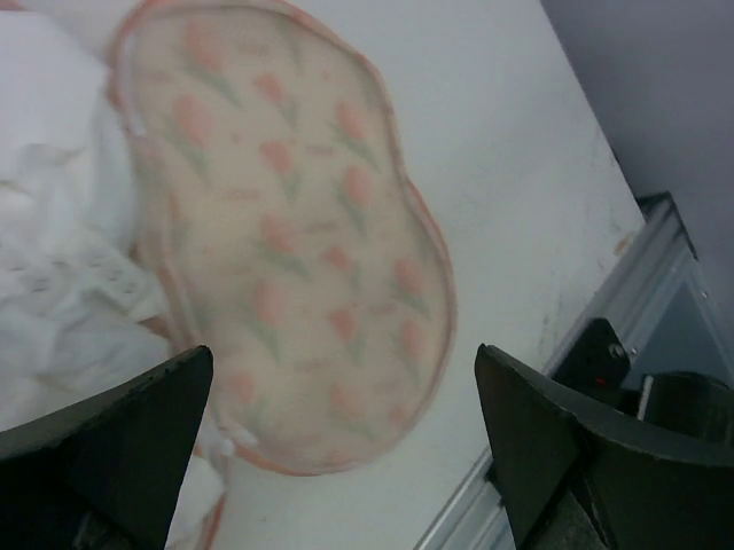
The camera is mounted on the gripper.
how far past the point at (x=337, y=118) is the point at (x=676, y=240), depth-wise approximately 0.214 meters
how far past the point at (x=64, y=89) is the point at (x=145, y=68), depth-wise approximately 0.058 meters
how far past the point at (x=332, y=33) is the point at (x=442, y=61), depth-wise approximately 0.056 meters
